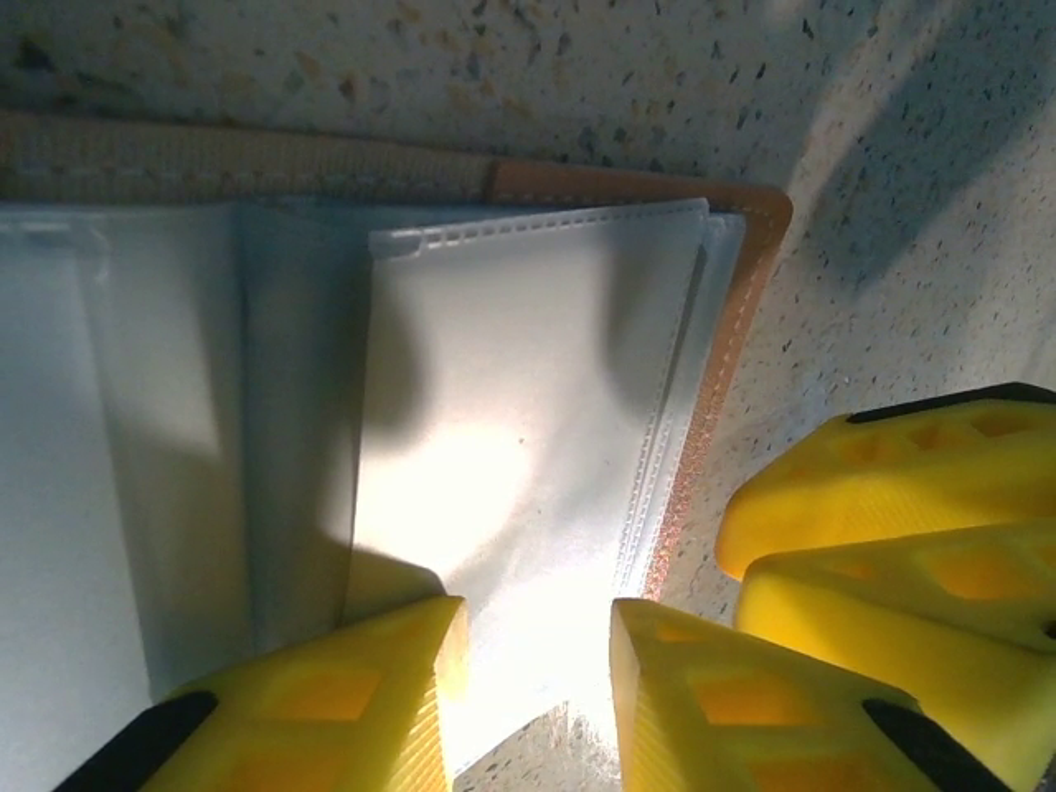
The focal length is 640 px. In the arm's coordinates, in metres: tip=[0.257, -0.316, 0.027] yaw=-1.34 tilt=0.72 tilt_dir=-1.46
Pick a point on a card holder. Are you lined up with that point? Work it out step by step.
Card holder: pixel (495, 479)
Where the gripper would land if it went straight down: (493, 589)
Offset right in the picture: about 0.000 m
Offset up in the picture: about 0.023 m
Picture right, in the arm's axes = (cos(yaw), sin(yaw)) = (cos(-1.34), sin(-1.34)) = (0.229, -0.973)
Picture up, in the arm's axes = (-sin(yaw), cos(yaw)) = (0.973, 0.229)
Move = offset right * picture right + offset up * picture up = 0.000 * (0.229, -0.973) + 0.023 * (0.973, 0.229) = (0.022, 0.005) m
Target = tip + move = (0.257, -0.316) + (0.022, 0.005) = (0.279, -0.311) m
Length of the move = sqrt(0.022^2 + 0.005^2) = 0.023 m
Lined up (within 0.02 m)? 0.023 >= 0.02, so no
